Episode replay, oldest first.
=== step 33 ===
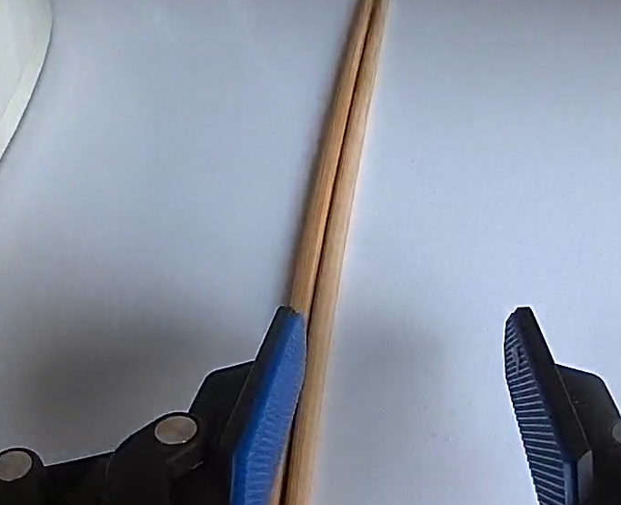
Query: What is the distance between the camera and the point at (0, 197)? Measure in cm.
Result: 24.0 cm
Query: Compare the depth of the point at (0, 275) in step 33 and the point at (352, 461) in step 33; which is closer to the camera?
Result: the point at (352, 461) in step 33
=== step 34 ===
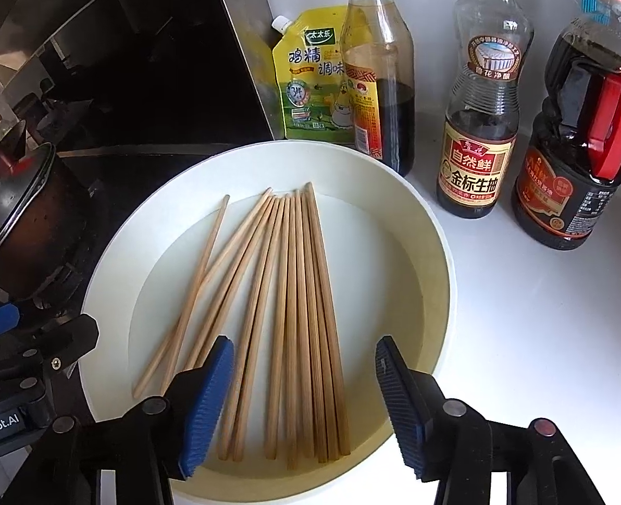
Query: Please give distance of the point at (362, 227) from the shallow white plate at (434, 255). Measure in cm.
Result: 8.7 cm
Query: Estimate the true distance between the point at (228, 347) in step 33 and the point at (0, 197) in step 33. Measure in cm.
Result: 15.1 cm
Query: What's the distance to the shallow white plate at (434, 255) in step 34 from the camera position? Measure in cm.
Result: 20.9 cm
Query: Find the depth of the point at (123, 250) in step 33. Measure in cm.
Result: 20.2 cm
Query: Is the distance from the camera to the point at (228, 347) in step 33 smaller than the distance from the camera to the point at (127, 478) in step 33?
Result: no
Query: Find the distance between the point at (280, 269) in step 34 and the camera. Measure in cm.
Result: 26.9 cm
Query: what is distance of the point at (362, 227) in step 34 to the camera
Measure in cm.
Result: 28.4 cm
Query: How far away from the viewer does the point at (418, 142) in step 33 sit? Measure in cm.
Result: 18.2 cm
